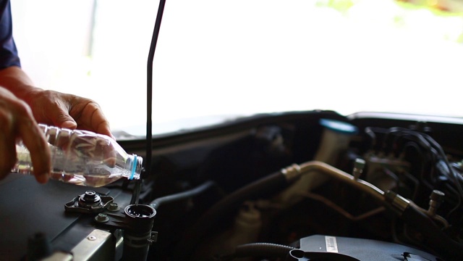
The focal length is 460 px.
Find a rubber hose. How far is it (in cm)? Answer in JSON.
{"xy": [181, 195], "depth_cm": 75.6}
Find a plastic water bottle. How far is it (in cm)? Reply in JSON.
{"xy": [82, 157], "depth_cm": 55.4}
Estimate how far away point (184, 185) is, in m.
0.834
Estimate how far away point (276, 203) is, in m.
0.945
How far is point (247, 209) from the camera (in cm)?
90.5
